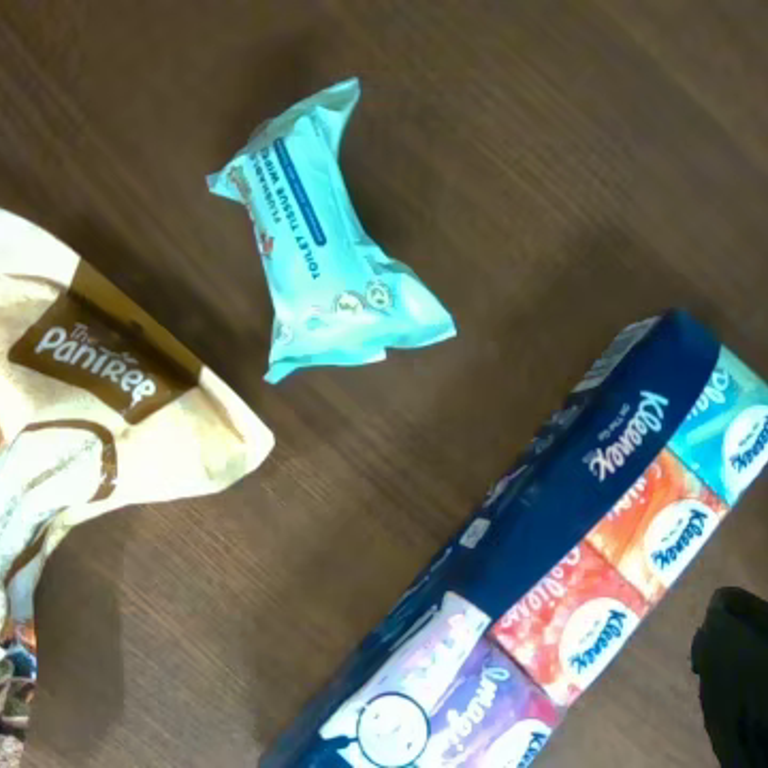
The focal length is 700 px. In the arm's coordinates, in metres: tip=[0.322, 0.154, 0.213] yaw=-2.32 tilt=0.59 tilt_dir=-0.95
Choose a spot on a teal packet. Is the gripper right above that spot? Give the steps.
Teal packet: at (355, 308)
Where the gripper would land: (294, 518)
Error right in the image ~ 0.021 m
Error up in the image ~ 0.088 m
Image right, in the arm's axes = (cos(yaw), sin(yaw)) = (cos(-2.32), sin(-2.32)) = (-0.681, -0.732)
Image up, in the arm's axes = (-sin(yaw), cos(yaw)) = (0.732, -0.681)
Move = error right * image right + error up * image up = 0.021 * (-0.681, -0.732) + 0.088 * (0.732, -0.681) = (0.050, -0.075) m
Goal = tip + move = (0.322, 0.154) + (0.050, -0.075) = (0.372, 0.079) m
Length of the move = sqrt(0.050**2 + (-0.075)**2) = 0.090 m
Lined up (within 0.02 m)? 0.090 >= 0.02, so no
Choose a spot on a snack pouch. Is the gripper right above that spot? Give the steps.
Snack pouch: at (109, 425)
Where the gripper would land: (294, 518)
Error right in the image ~ -0.074 m
Error up in the image ~ 0.039 m
Image right, in the arm's axes = (cos(yaw), sin(yaw)) = (cos(-2.32), sin(-2.32)) = (-0.681, -0.732)
Image up, in the arm's axes = (-sin(yaw), cos(yaw)) = (0.732, -0.681)
Move = error right * image right + error up * image up = -0.074 * (-0.681, -0.732) + 0.039 * (0.732, -0.681) = (0.079, 0.028) m
Goal = tip + move = (0.322, 0.154) + (0.079, 0.028) = (0.401, 0.182) m
Length of the move = sqrt(0.079**2 + 0.028**2) = 0.084 m
Lined up (within 0.02 m)? 0.084 >= 0.02, so no
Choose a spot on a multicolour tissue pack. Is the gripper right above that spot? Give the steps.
Multicolour tissue pack: at (506, 628)
Where the gripper would land: (294, 518)
Error right in the image ~ 0.080 m
Error up in the image ~ -0.038 m
Image right, in the arm's axes = (cos(yaw), sin(yaw)) = (cos(-2.32), sin(-2.32)) = (-0.681, -0.732)
Image up, in the arm's axes = (-sin(yaw), cos(yaw)) = (0.732, -0.681)
Move = error right * image right + error up * image up = 0.080 * (-0.681, -0.732) + (-0.038) * (0.732, -0.681) = (-0.082, -0.033) m
Goal = tip + move = (0.322, 0.154) + (-0.082, -0.033) = (0.240, 0.121) m
Length of the move = sqrt((-0.082)**2 + (-0.033)**2) = 0.088 m
Lined up (within 0.02 m)? 0.088 >= 0.02, so no
